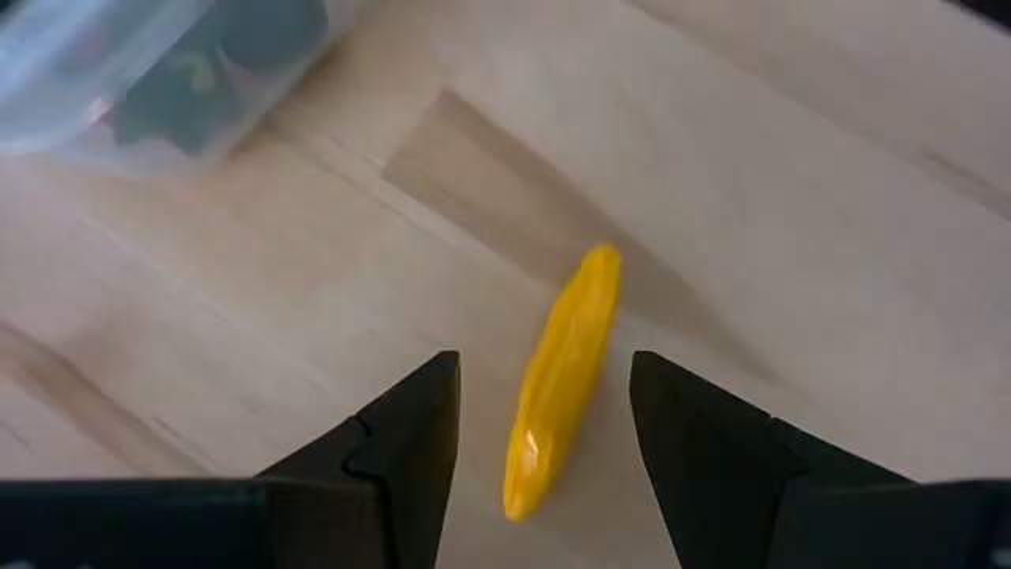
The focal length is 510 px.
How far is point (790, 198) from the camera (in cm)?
13.7
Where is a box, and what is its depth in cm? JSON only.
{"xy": [95, 64], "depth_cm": 7.7}
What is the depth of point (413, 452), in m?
0.068
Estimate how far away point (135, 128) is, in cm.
10.2
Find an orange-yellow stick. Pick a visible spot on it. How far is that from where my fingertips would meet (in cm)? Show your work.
Where the fingertips would meet: pixel (556, 378), depth ~ 11.0 cm
Orange-yellow stick: pixel (563, 380), depth ~ 11.7 cm
Ahead = object depth - fingertip depth = 11.7 - 11.0 = 0.7 cm
Right of the fingertips ~ 0.2 cm
Down from the fingertips ~ 0.2 cm
Total distance = sqrt(ahead**2 + right**2 + down**2) = sqrt(0.7**2 + 0.2**2 + 0.2**2) = 0.8 cm
